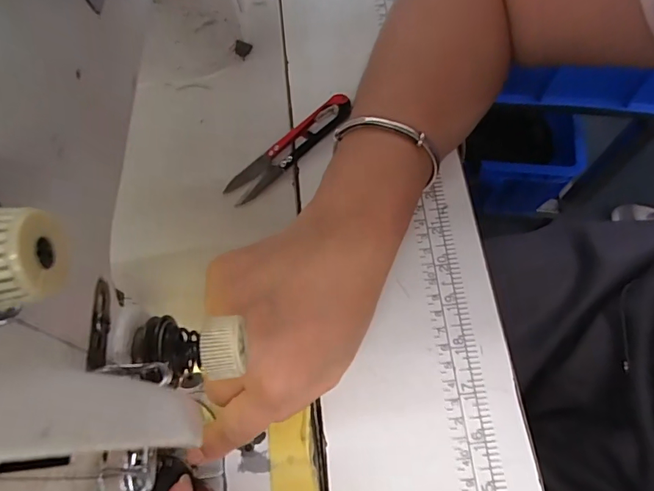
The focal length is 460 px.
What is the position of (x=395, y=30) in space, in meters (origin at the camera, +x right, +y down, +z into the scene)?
(0.040, -0.124, 0.265)

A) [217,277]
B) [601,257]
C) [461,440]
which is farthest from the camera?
[601,257]

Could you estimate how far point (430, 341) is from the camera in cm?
26.9

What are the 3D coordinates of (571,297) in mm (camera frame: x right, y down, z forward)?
(225, 48, 420)

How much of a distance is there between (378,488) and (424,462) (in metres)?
0.028

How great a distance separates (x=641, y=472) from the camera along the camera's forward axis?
321 mm

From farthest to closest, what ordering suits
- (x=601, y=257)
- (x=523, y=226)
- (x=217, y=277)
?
(x=523, y=226), (x=601, y=257), (x=217, y=277)

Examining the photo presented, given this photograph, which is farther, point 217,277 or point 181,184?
point 181,184

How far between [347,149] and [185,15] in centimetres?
14.3

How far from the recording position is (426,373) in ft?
0.862

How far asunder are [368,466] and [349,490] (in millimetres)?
15

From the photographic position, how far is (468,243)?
0.290 meters

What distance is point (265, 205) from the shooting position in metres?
0.308

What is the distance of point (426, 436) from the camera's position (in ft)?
0.825

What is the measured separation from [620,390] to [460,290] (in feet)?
0.589

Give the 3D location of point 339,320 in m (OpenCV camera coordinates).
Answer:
(0.006, 0.035, 0.215)

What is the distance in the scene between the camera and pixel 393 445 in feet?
0.824

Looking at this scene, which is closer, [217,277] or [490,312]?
[217,277]

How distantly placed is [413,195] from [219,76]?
0.185 m

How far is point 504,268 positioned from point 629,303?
10.8 centimetres

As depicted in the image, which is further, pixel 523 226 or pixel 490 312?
pixel 523 226

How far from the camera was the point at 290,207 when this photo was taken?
30.9cm

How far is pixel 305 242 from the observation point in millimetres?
231
